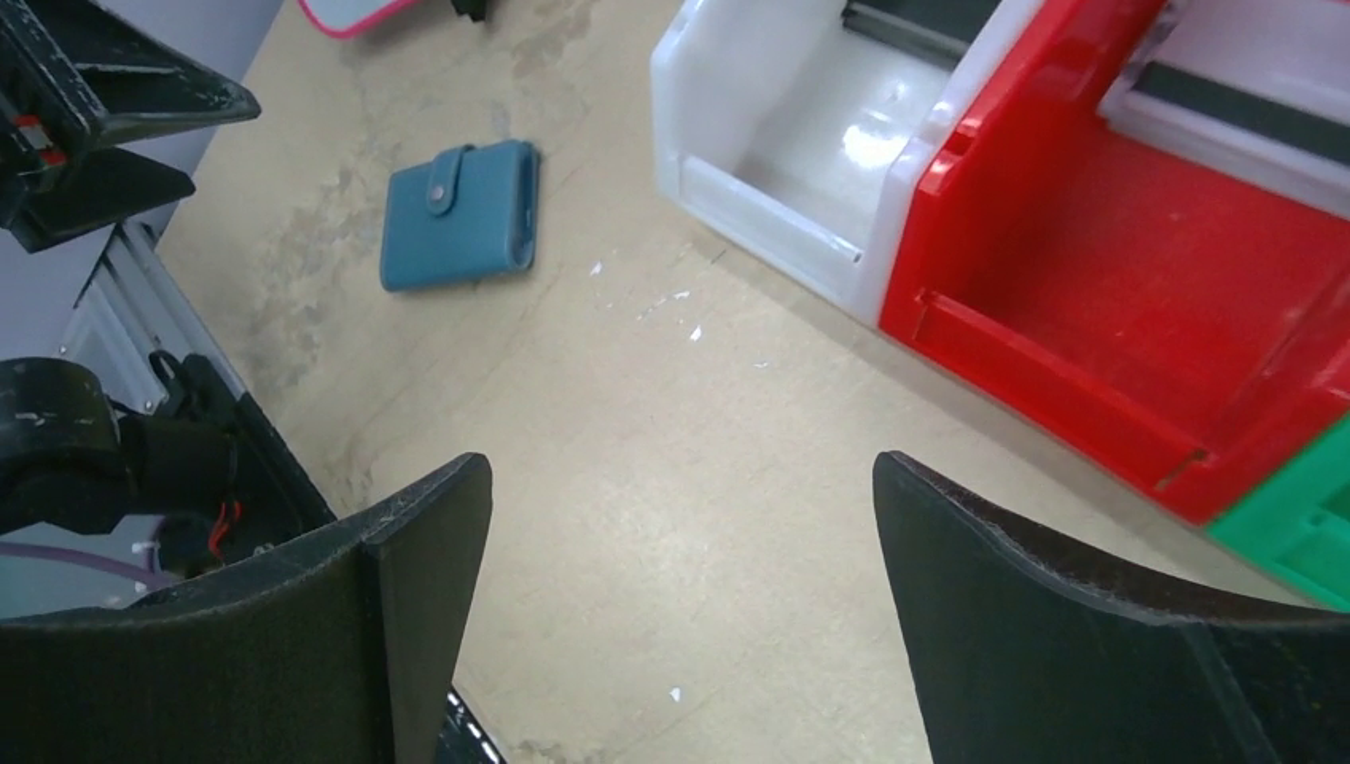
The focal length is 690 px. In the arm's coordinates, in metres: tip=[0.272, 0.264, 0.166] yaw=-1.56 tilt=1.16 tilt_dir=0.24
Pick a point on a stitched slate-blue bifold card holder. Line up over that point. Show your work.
Stitched slate-blue bifold card holder: at (462, 206)
Where the gripper would land: (857, 497)
Error right in the image ≈ -0.208 m
Error up in the image ≈ 0.165 m
Image right, in the arm's axes = (cos(yaw), sin(yaw)) = (cos(-1.56), sin(-1.56)) = (0.011, -1.000)
Image up, in the arm's axes = (-sin(yaw), cos(yaw)) = (1.000, 0.011)
Move = error right * image right + error up * image up = -0.208 * (0.011, -1.000) + 0.165 * (1.000, 0.011) = (0.163, 0.210) m
Goal = tip + move = (0.272, 0.264) + (0.163, 0.210) = (0.435, 0.474) m
Length of the move = sqrt(0.163^2 + 0.210^2) = 0.266 m
Lined up before the move (within 0.02 m)? 0.266 >= 0.02, so no
